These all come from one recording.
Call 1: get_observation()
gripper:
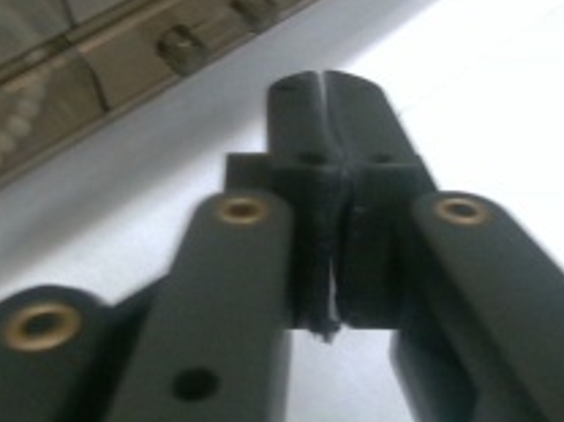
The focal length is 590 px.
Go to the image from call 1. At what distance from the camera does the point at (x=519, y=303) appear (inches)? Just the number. 2.5
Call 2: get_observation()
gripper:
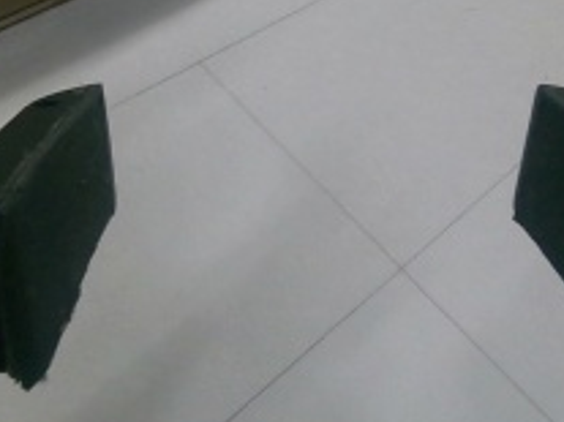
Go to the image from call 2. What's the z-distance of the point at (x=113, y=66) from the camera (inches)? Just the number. 7.3
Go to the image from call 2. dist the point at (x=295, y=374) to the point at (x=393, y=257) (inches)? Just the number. 1.7
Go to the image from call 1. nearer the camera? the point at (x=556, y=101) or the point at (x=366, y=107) point at (x=366, y=107)
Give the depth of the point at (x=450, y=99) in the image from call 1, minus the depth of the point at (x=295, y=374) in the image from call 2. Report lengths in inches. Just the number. 1.1
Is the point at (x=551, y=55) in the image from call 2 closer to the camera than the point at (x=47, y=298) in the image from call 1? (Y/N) N
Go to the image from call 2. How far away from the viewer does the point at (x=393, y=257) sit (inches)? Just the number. 6.6
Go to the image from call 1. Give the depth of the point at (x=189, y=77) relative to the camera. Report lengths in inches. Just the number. 6.8
